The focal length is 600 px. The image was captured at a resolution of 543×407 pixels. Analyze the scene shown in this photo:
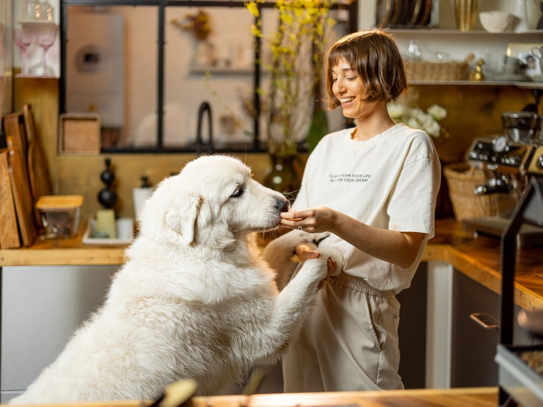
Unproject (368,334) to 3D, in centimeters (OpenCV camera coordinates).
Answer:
(28, 38, 177)

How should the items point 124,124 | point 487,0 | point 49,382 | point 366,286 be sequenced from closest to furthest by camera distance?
point 49,382 < point 366,286 < point 487,0 < point 124,124

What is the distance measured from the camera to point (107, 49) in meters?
4.98

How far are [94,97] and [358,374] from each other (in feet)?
11.5

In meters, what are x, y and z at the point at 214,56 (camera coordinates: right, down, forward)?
(-0.56, -1.43, 5.84)

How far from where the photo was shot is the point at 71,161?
347 cm

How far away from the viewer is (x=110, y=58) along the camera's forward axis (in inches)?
201

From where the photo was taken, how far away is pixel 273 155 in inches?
136

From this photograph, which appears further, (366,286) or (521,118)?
(521,118)

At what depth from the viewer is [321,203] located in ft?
6.14

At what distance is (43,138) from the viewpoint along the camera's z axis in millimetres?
3419

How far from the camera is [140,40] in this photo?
17.2 feet

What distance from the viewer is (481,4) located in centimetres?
324

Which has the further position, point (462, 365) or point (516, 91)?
point (516, 91)

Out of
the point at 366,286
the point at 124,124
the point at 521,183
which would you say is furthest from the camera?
the point at 124,124

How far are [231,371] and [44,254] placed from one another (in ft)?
4.61

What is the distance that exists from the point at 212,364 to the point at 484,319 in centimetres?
75

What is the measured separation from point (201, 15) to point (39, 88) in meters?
2.87

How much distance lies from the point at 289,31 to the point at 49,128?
1.48 meters

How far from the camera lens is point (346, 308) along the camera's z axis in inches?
71.3

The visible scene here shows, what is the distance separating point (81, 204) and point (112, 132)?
745mm

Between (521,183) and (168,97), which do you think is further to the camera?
(168,97)

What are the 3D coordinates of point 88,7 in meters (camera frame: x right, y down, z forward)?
(-1.72, -1.84, 5.65)
